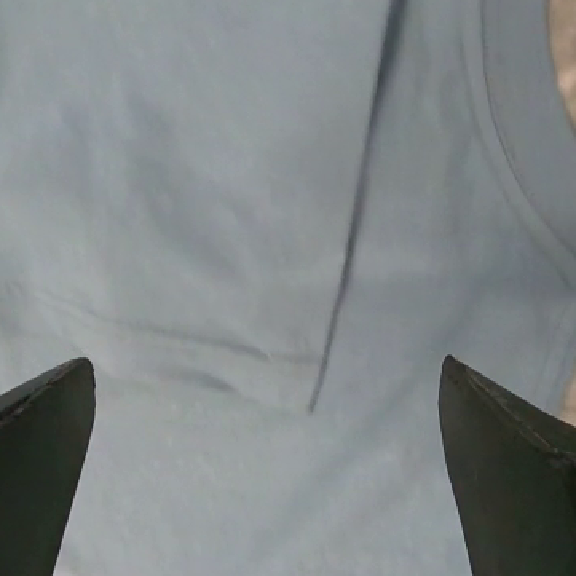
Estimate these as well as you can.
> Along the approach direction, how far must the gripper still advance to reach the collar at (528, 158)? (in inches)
~4 in.
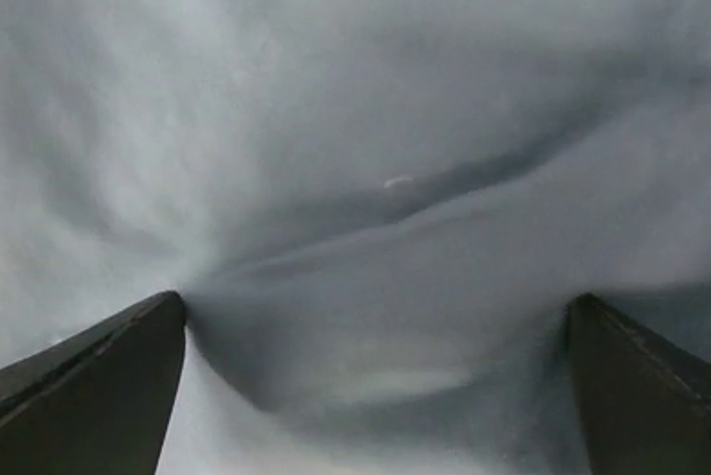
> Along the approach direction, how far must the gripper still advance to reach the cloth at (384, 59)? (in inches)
~1 in.
